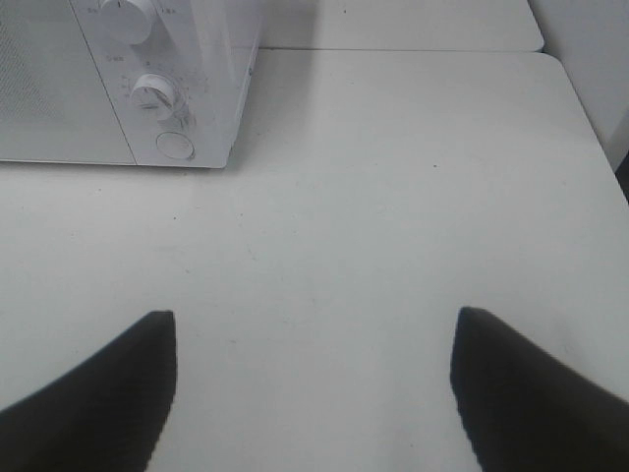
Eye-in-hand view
Prompt: If the centre marker had to be moved to sit on the round knob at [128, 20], should the marker go right or left?
[1] right
[2] left
Response: [2] left

Prompt: Pushing the round knob from its left side in the image, would it travel toward the edge or the middle of the photo?
[1] the edge
[2] the middle
Response: [2] the middle

